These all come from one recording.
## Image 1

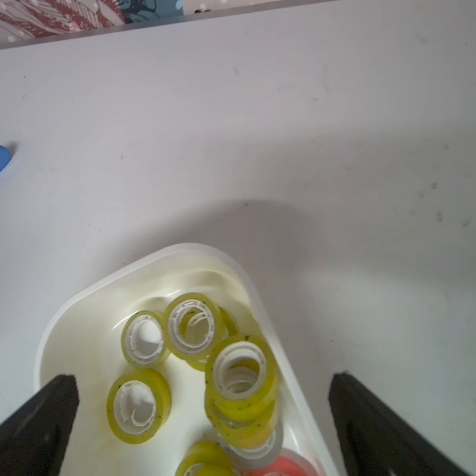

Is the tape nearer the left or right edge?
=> left
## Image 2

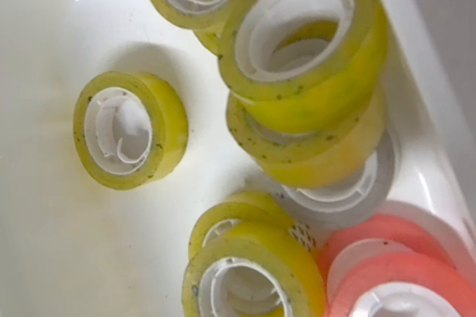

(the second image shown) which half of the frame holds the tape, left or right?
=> left
